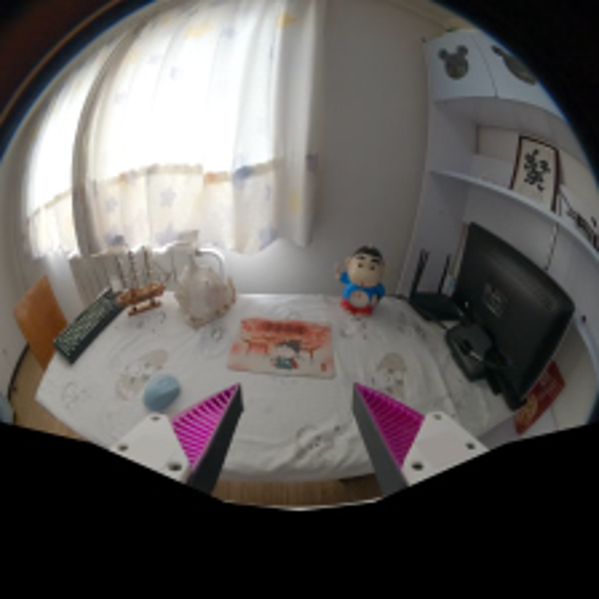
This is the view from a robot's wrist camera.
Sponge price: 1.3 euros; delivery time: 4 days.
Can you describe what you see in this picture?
A table with a white cloth stands by a curtained window, holding a keyboard, a model ship, a cartoon figurine, a printed mat and a black monitor, with a gripper's open jaws in front.
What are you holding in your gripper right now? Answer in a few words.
Nothing, the gripper is empty.
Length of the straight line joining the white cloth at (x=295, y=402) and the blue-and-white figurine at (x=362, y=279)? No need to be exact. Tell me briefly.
About 389 millimetres.
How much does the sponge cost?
The sponge costs 1.3 euros.
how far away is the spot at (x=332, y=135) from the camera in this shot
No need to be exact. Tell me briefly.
698 millimetres or so.
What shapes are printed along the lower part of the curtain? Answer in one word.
Stars
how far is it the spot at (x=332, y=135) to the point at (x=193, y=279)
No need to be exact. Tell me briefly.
Roughly 694 millimetres.
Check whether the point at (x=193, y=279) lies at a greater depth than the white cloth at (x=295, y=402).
Yes.
